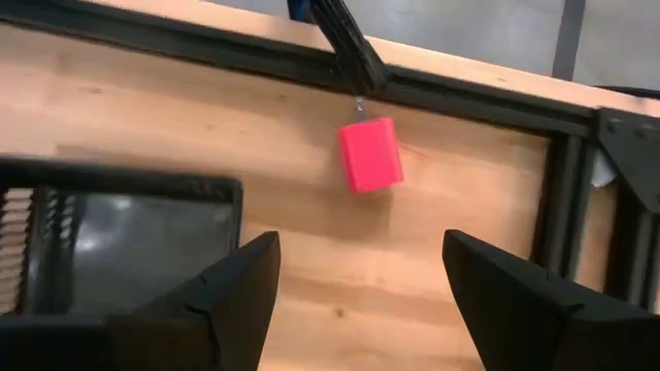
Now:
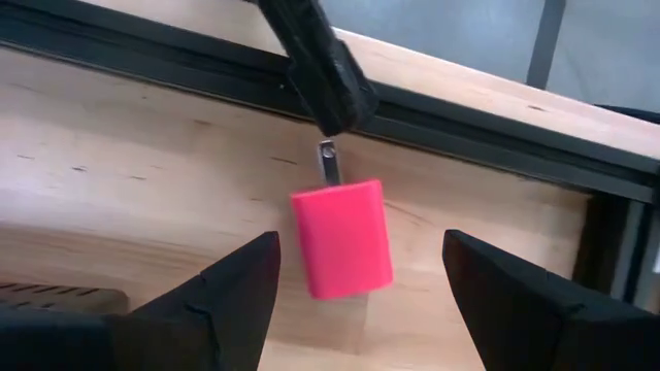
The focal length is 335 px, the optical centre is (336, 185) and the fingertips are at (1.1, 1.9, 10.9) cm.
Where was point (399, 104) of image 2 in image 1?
[404, 77]
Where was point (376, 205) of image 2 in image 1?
[390, 133]
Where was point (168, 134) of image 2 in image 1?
[261, 104]
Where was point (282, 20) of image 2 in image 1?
[330, 29]
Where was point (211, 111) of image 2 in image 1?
[289, 90]
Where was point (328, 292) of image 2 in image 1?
[361, 186]
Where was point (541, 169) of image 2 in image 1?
[507, 116]
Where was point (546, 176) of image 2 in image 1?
[510, 122]
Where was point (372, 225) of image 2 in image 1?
[388, 144]
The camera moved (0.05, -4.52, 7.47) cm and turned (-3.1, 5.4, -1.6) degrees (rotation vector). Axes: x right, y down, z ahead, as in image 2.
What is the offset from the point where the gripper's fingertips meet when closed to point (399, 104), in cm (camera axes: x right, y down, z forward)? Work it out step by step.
Match in image 1: (404, 77)
Lens distortion: small
Corrected for the turn = (404, 77) rotated by (3.1, -5.4, 1.6) degrees = (376, 60)
Parallax in y = 60 - 104 = -44 px
Pixels from centre = 60 - 185 = -125 px
Depth = (focal length · move down - pixels from centre · move ahead) / parallax = (335 · (-4.52) - (-125) · 7.47) / (-44) = (-1514.2 - (-933.75)) / (-44) = -580.45 / (-44) = 13.2 cm
Right of the camera = (x - centre x) · depth / focal length = (399 - 336) · 13.2 / 335 = 2.5 cm
Down from the camera = (y - centre y) · depth / focal length = (104 - 185) · 13.2 / 335 = -3.2 cm
From the fingertips = (right, down, depth) - fingertips = (2.5, -3.2, 13.2) - (1.1, 1.9, 10.9) = (1.4, -5.1, 2.3) cm
Between the fingers? no
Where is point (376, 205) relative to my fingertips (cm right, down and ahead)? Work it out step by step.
Match in image 1: (390, 133)
Lens distortion: small
Corrected for the turn = (390, 133) rotated by (3.1, -5.4, 1.6) degrees = (360, 116)
Parallax in y = 116 - 205 = -89 px
Pixels from centre = 116 - 185 = -69 px
Depth = (focal length · move down - pixels from centre · move ahead) / parallax = (335 · (-4.52) - (-69) · 7.47) / (-89) = (-1514.2 - (-515.43)) / (-89) = -998.77 / (-89) = 11.2 cm
Right of the camera = (x - centre x) · depth / focal length = (376 - 336) · 11.2 / 335 = 1.3 cm
Down from the camera = (y - centre y) · depth / focal length = (205 - 185) · 11.2 / 335 = 0.7 cm
From the fingertips = (right, down, depth) - fingertips = (1.3, 0.7, 11.2) - (1.1, 1.9, 10.9) = (0.2, -1.2, 0.3) cm
Between the fingers? maybe
